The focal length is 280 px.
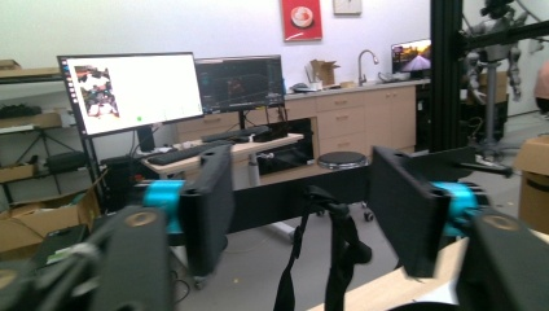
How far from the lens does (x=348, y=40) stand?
3.384m

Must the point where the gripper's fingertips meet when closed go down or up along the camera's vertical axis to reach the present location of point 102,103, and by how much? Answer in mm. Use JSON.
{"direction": "up", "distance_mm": 246}

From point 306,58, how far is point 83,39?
215.2cm

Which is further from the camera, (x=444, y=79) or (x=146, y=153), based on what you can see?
(x=146, y=153)

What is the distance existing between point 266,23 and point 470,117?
258.8cm

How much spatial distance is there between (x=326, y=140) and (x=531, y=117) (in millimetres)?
3978

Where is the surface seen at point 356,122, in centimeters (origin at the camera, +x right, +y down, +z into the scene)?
(84.9, -34.1, 291.4)

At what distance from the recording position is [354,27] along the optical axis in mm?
3384

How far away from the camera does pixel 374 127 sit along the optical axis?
118.63 inches

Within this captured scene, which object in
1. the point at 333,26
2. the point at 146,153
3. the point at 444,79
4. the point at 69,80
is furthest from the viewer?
the point at 333,26

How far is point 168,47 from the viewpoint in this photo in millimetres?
2614

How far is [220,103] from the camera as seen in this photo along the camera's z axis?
1675 millimetres

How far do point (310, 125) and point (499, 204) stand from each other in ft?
5.175

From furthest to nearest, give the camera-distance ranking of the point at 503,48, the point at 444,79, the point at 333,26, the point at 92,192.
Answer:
the point at 333,26, the point at 503,48, the point at 92,192, the point at 444,79

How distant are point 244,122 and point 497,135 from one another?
3214 mm

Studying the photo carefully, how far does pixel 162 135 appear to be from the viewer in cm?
263.1

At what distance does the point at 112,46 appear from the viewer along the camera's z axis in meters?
2.428

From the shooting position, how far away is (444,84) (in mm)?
1079

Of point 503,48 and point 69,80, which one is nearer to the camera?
point 69,80

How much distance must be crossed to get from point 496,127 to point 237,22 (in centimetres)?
333.7

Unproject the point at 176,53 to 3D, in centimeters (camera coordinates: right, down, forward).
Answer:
(-51.3, -53.2, 146.8)

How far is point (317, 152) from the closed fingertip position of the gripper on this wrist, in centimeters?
272.3

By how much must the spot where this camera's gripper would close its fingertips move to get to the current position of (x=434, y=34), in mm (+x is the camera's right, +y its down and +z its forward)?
(601, -470, 953)

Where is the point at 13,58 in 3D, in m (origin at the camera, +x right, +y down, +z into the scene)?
(-2.045, -0.755, 2.191)

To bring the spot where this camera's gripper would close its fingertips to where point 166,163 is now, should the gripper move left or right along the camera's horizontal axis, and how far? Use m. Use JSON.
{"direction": "left", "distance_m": 0.474}

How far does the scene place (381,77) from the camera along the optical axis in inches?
139.54
